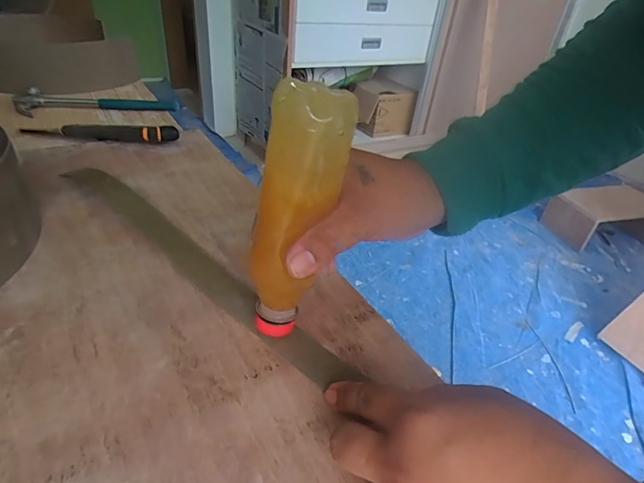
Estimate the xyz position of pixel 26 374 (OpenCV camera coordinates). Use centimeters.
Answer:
(-19.5, 8.8, 26.2)

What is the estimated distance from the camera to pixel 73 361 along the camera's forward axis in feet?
0.888

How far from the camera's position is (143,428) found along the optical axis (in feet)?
0.780

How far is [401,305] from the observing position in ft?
4.002

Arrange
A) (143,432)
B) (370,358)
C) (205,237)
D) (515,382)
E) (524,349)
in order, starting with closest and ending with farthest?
(143,432) → (370,358) → (205,237) → (515,382) → (524,349)

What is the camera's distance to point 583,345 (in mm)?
1169

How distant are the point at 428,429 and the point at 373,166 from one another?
162 mm

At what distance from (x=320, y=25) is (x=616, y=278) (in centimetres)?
148.4

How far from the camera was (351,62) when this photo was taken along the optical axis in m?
1.772

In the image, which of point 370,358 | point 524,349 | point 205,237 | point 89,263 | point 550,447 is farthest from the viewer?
point 524,349

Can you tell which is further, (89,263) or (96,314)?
(89,263)

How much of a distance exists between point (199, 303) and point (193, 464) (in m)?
0.129

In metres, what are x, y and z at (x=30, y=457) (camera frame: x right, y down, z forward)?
(-0.162, 0.120, 0.221)

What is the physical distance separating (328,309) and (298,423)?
0.333 feet

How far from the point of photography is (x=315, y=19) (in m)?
1.569

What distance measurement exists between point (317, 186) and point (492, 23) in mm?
1867

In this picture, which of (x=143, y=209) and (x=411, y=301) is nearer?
(x=143, y=209)

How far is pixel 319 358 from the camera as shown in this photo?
11.44 inches

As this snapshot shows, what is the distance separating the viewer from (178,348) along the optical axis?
0.288m

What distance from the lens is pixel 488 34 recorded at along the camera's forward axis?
173.0 cm

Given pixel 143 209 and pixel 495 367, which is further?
pixel 495 367

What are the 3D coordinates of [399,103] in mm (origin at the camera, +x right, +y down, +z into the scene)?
(392, -703, 2016)
